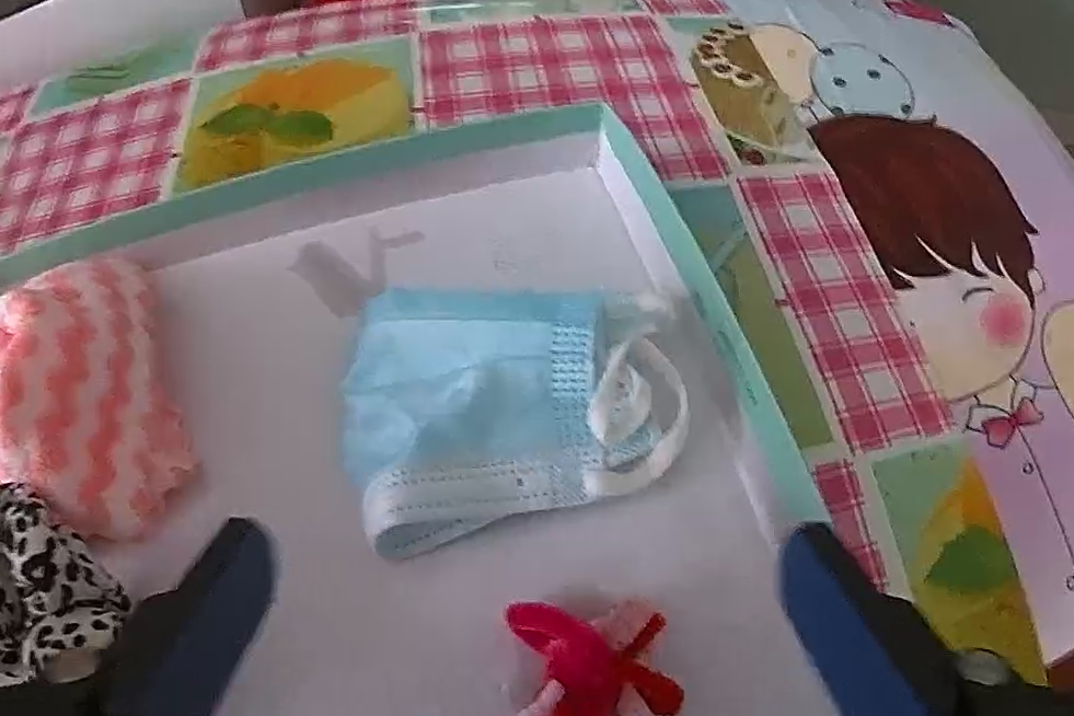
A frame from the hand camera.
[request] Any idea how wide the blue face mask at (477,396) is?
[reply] Approx. 2.6 inches
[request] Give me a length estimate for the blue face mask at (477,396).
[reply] Approx. 3.7 inches
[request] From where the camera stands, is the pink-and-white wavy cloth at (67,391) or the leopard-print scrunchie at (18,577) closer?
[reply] The leopard-print scrunchie
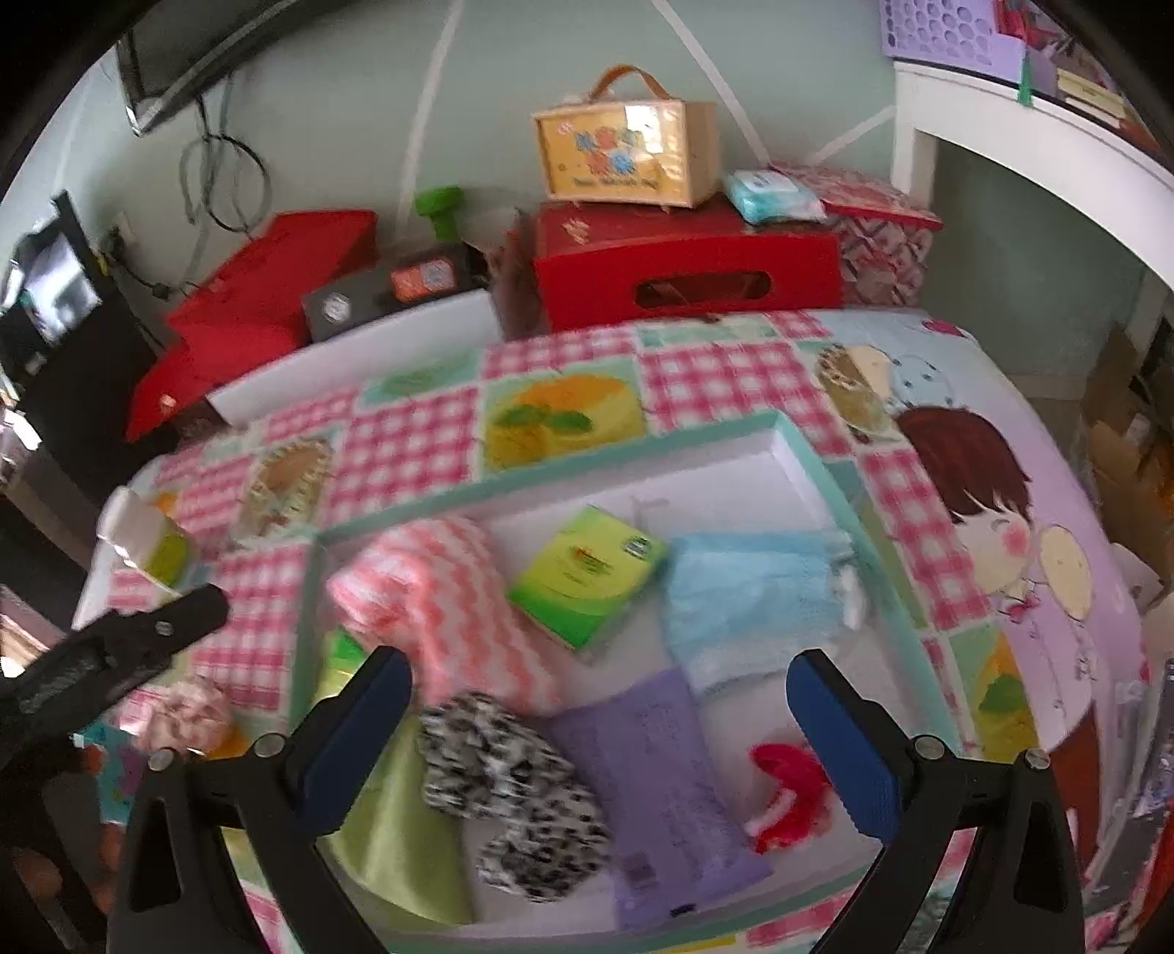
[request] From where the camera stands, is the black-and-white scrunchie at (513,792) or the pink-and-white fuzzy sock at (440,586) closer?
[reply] The black-and-white scrunchie
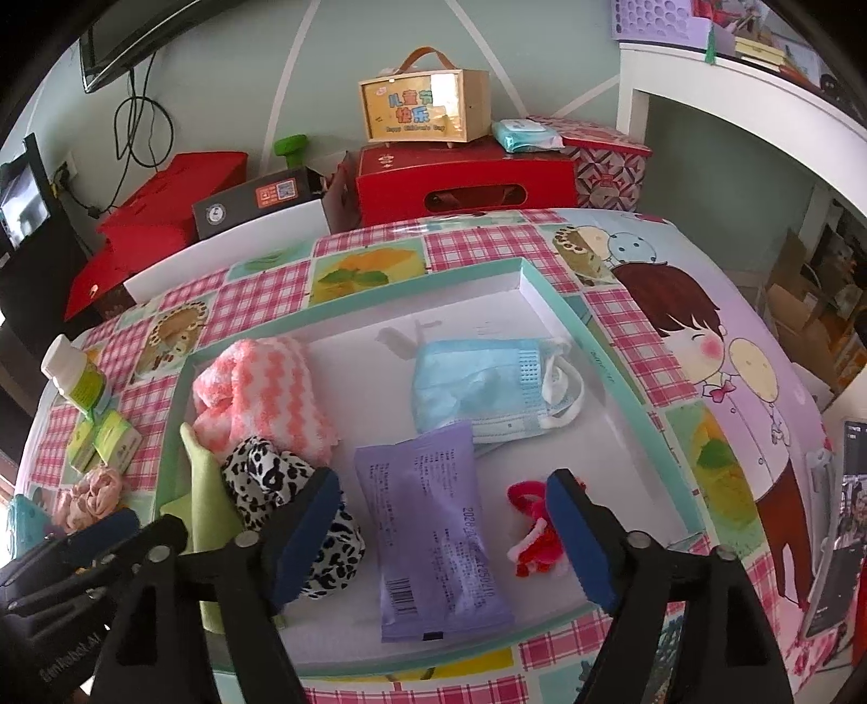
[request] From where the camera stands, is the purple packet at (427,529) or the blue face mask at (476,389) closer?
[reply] The purple packet
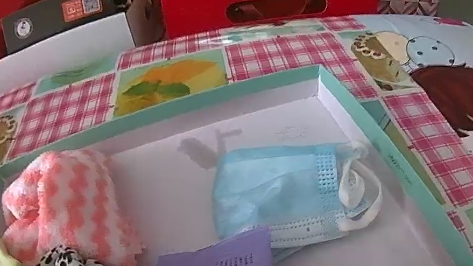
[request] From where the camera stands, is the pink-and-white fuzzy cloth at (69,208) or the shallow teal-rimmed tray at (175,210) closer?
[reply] The pink-and-white fuzzy cloth
